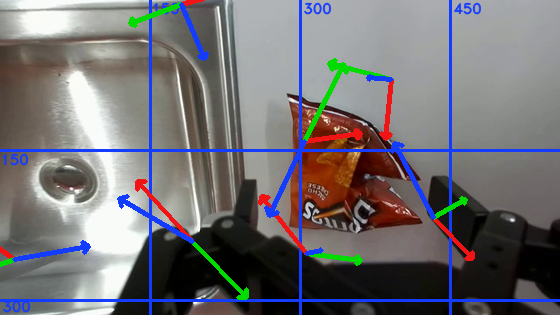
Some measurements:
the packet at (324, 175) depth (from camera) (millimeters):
293
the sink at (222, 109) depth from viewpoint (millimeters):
300
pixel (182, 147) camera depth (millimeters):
418
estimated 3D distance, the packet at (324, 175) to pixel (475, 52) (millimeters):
204
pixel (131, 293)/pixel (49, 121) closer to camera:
pixel (131, 293)
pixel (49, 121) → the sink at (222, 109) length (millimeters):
246
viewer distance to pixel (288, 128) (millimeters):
334
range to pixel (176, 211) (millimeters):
455
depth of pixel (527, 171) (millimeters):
389
